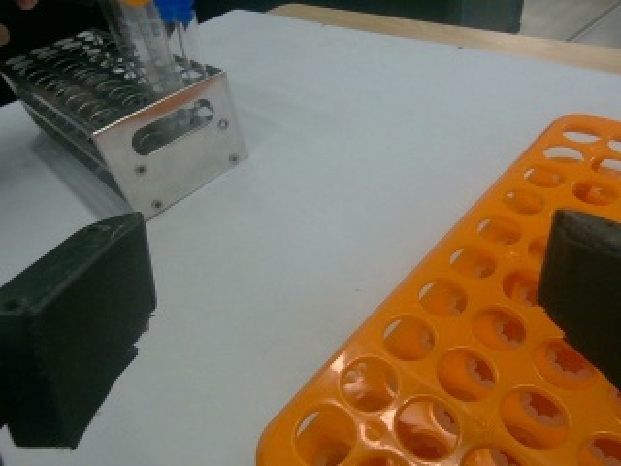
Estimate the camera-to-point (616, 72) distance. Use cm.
39.0 centimetres
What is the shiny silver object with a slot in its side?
It is a metal test tube rack.
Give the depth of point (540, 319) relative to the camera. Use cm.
14.7 centimetres
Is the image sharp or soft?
Slightly soft and grainy
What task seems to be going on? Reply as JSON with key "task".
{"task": "handling test tubes and racks with a gripper"}
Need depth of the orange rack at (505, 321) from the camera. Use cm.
15.3 centimetres
